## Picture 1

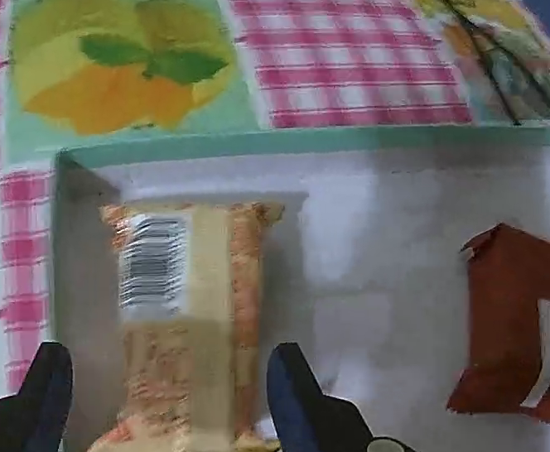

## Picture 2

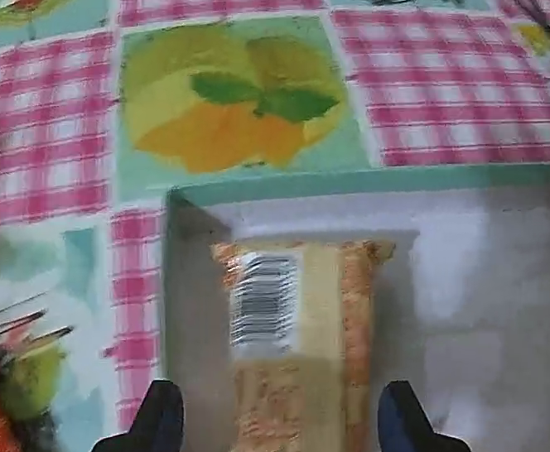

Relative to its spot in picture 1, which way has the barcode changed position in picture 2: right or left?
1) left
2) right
2) right
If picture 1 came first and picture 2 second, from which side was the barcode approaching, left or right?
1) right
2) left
2) left
